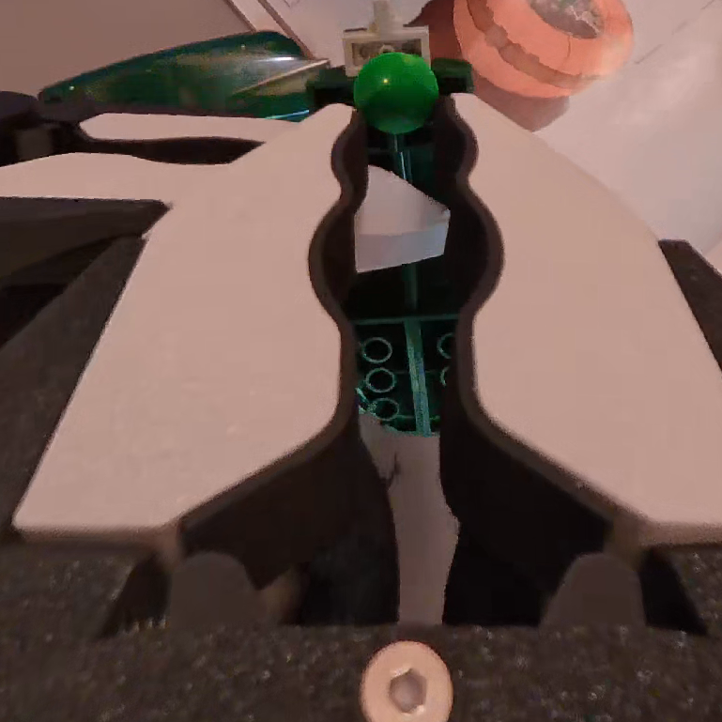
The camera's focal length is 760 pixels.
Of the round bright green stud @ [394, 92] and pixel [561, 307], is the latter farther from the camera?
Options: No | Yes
No

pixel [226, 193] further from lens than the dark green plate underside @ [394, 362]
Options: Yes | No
No

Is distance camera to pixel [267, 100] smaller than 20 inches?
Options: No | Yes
Yes

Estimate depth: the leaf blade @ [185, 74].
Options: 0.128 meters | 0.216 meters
0.216 meters

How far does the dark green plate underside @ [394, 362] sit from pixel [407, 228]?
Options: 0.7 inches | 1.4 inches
1.4 inches

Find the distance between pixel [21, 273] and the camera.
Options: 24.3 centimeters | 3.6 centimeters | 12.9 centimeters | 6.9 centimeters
12.9 centimeters

